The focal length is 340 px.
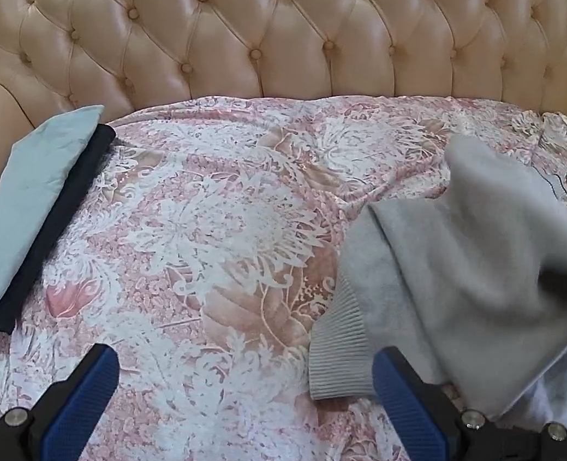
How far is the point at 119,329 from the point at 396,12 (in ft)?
2.11

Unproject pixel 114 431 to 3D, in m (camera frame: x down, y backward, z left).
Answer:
(0.168, -0.219, 0.138)

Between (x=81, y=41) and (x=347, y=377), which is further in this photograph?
(x=81, y=41)

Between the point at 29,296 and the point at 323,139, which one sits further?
the point at 323,139

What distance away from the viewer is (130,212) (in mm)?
370

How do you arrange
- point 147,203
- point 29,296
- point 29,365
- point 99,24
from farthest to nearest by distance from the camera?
point 99,24 > point 147,203 > point 29,296 > point 29,365

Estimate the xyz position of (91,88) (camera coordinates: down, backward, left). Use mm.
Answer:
(-297, -556, 374)

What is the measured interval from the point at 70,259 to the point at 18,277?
68 millimetres

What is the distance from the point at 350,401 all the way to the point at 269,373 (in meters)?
0.07

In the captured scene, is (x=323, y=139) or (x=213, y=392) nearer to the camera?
(x=213, y=392)

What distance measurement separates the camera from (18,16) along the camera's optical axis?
1.339 feet

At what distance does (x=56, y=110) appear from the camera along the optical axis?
1.847 feet

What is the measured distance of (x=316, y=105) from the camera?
0.58m

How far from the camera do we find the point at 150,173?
16.69 inches

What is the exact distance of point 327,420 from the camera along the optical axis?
0.24 metres

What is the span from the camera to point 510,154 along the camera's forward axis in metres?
0.41

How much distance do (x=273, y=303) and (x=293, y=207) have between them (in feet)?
0.42

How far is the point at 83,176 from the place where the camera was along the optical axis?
406mm

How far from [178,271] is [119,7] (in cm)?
50.6

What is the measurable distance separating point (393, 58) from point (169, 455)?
685 millimetres

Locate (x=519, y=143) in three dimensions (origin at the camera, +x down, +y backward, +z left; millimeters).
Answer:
(-148, -437, -387)

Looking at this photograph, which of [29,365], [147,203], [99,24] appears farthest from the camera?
[99,24]

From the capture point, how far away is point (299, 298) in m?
0.31
